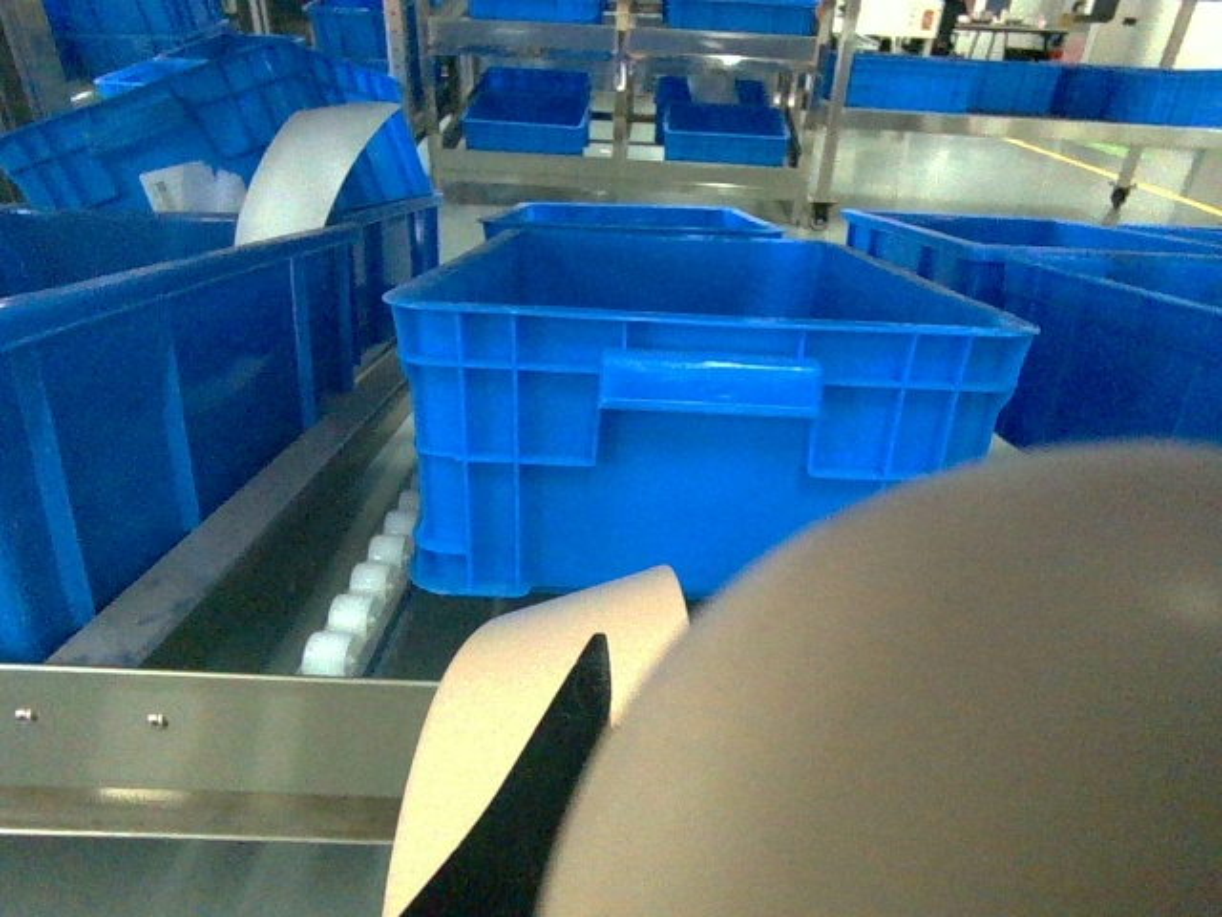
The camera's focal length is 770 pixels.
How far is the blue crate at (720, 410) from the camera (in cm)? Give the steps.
Actual size: about 28.6 cm
Endpoints: (416, 414), (998, 408)
Size in pixels = sqrt((998 - 416)^2 + (414 - 408)^2) = 582 px
Distance = focal length * actual size / size in pixels = 770 * 28.6 / 582 = 37.8 cm
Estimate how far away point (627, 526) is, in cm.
40.2
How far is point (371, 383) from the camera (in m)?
0.72
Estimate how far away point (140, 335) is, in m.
0.39
